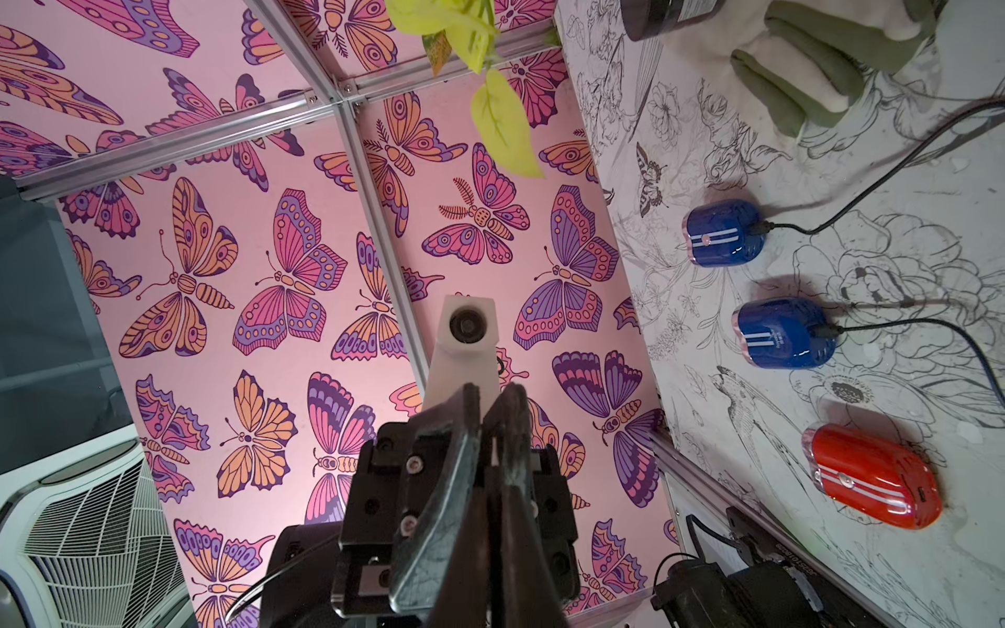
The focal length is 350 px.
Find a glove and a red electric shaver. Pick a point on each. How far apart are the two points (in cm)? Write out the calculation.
Glove: pixel (815, 65), depth ≈ 21.4 cm
Red electric shaver: pixel (873, 475), depth ≈ 23.7 cm
Gap across the image ≈ 25.0 cm
Depth gap = 23.7 − 21.4 = 2.3 cm
Total distance = √(gap across the image² + depth gap²) = √(25.0² + 2.3²) = 25.1 cm
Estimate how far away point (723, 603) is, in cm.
36.1
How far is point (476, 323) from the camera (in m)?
0.207
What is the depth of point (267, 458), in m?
0.682
